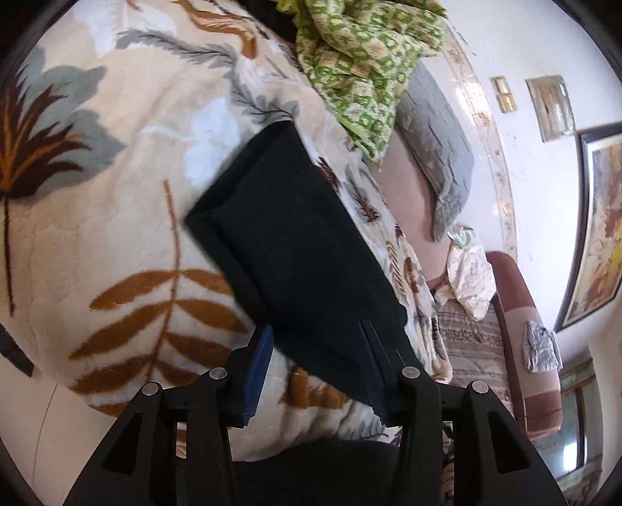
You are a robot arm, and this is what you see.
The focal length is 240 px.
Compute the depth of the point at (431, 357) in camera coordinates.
The camera is 561 mm from the point at (431, 357).

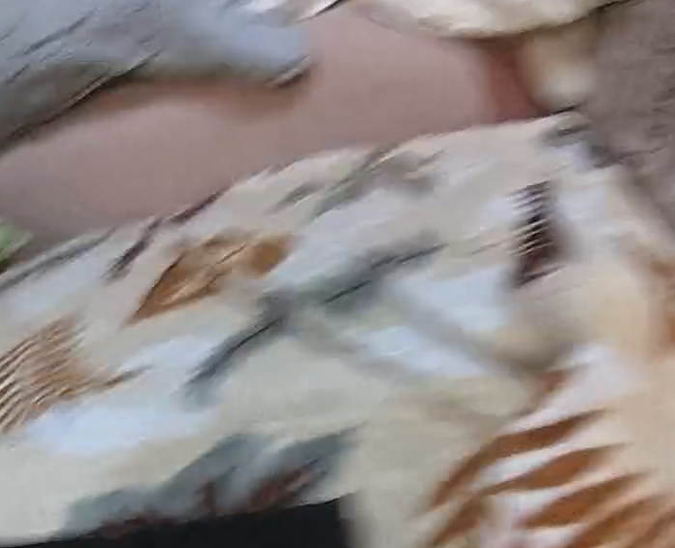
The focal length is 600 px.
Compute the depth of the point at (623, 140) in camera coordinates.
The camera is 466 mm from the point at (623, 140).

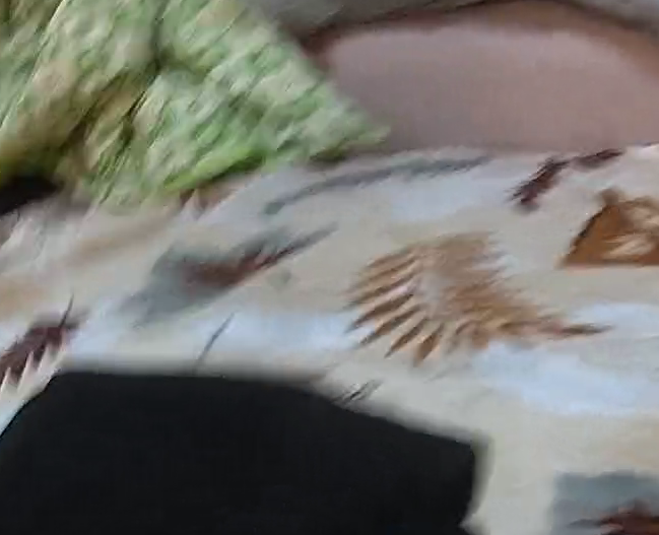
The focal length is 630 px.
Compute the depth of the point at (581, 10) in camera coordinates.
The camera is 568 mm from the point at (581, 10).

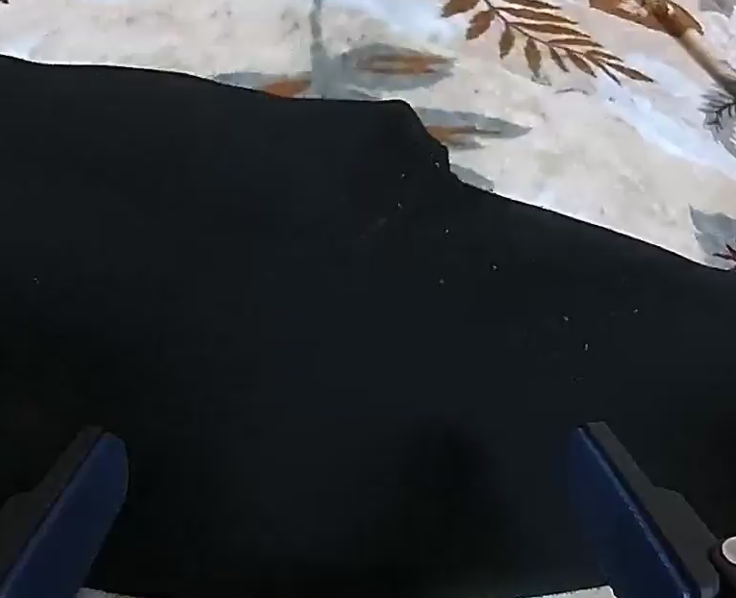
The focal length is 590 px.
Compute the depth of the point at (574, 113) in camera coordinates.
The camera is 272 mm from the point at (574, 113).

